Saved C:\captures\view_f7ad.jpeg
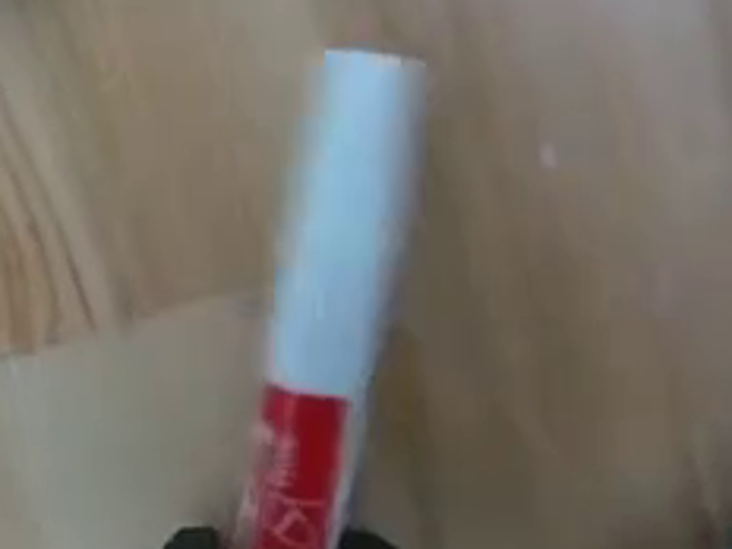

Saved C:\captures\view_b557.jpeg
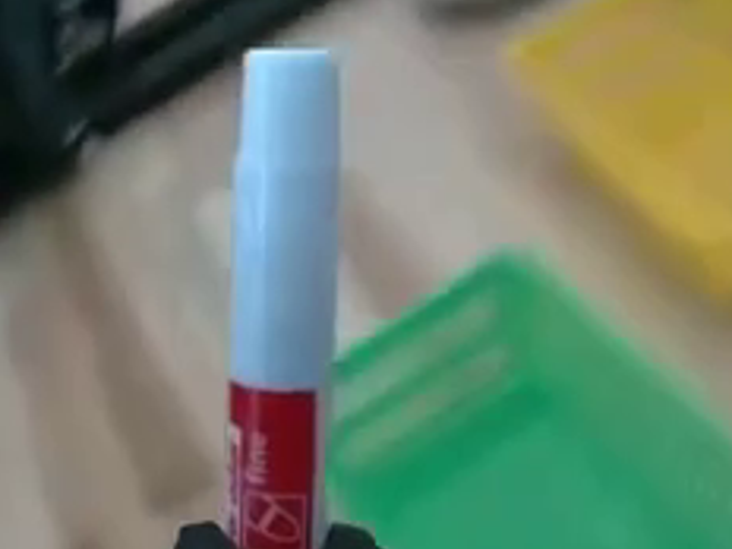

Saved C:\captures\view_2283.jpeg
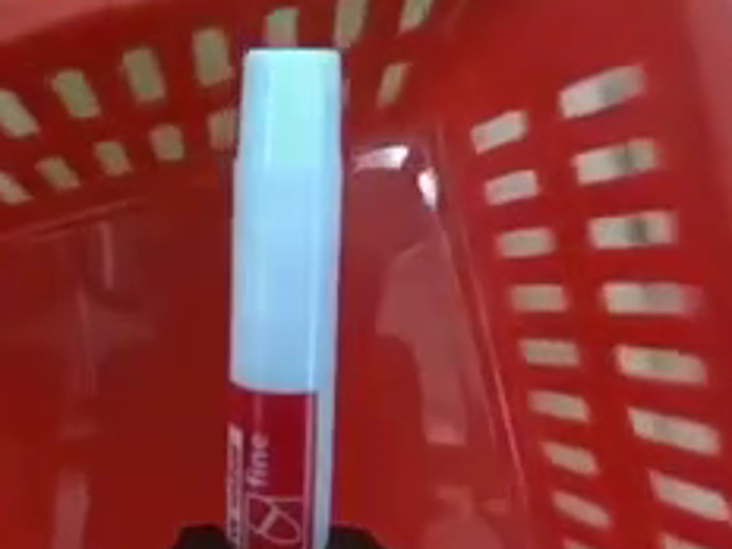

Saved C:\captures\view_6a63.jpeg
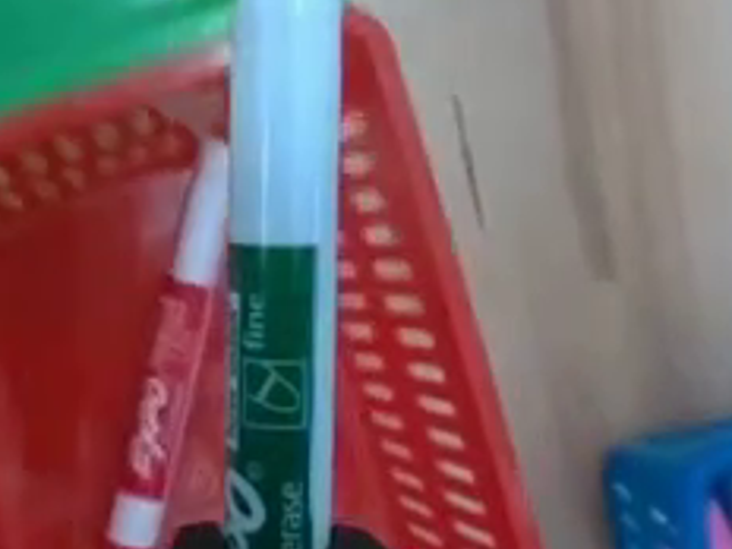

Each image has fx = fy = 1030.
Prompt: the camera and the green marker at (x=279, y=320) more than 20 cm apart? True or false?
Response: false

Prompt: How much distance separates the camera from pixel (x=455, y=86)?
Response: ~24.6 cm

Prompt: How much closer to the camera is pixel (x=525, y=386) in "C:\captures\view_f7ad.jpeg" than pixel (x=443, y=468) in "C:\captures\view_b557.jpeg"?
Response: 31.7 cm

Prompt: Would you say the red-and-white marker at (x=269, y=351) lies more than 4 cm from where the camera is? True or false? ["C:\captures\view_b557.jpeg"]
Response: true

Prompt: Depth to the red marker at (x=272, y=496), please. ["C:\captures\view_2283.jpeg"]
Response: ~9.5 cm

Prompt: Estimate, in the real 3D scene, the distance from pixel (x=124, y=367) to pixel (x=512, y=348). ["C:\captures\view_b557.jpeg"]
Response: ~19.8 cm

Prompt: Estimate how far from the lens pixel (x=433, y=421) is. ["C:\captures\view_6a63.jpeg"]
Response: ~20.8 cm

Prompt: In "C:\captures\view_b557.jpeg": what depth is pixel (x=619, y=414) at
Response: ~38.1 cm

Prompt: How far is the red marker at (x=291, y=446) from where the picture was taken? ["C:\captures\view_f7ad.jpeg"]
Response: ~9.1 cm

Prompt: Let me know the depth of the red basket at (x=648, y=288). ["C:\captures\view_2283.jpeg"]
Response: ~11.1 cm

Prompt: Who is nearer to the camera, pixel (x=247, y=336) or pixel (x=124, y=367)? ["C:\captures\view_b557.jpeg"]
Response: pixel (x=247, y=336)

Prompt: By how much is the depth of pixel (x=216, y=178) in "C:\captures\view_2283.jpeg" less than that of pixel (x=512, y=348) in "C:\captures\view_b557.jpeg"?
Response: 28.4 cm

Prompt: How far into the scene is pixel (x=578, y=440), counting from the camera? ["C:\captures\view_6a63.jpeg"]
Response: ~25.9 cm

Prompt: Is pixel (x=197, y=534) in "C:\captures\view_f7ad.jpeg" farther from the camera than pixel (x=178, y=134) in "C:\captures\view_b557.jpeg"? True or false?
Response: false

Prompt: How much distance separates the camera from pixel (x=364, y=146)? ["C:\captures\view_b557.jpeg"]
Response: ~56.6 cm

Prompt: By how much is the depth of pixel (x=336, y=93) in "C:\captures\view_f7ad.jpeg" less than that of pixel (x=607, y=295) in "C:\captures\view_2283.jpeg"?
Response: 2.9 cm

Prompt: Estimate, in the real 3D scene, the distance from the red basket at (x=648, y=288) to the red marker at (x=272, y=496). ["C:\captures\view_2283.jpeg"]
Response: ~4.5 cm

